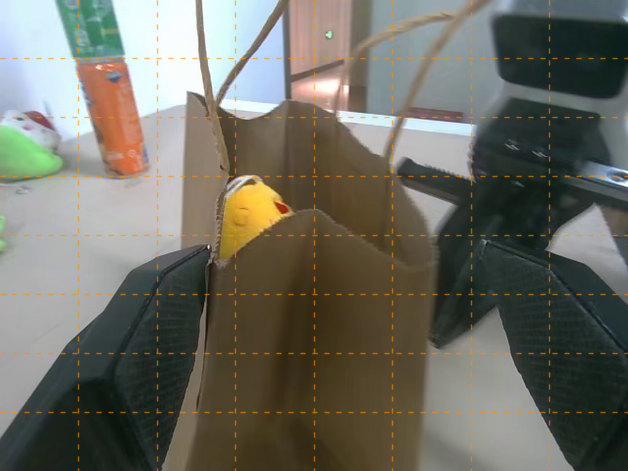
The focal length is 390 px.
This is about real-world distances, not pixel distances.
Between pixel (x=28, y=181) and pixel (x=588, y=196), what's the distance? About 0.574 metres.
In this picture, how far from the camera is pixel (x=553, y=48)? About 0.135 metres.
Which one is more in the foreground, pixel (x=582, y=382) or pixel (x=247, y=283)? Pixel (x=582, y=382).
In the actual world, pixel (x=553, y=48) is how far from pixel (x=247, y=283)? About 0.133 metres.
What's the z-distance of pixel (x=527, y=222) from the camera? About 0.155 metres.
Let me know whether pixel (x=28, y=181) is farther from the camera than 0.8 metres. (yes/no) No.
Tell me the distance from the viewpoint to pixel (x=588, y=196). About 0.149 metres.
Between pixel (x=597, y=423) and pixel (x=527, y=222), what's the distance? About 0.107 metres.
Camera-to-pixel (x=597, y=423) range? About 0.062 metres.
